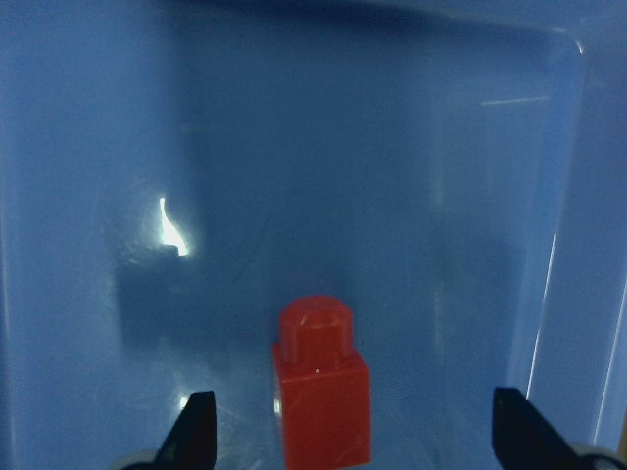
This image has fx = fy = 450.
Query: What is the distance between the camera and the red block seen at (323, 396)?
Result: Its depth is about 15.3 cm.
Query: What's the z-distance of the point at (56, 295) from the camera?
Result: Roughly 15.8 cm.
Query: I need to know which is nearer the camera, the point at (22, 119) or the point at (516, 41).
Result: The point at (22, 119) is nearer.
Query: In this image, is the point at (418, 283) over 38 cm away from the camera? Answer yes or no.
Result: no
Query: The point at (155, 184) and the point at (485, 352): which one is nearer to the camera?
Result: It looks like the point at (155, 184) is nearer.
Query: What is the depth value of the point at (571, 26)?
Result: I'd say 17.7 cm.
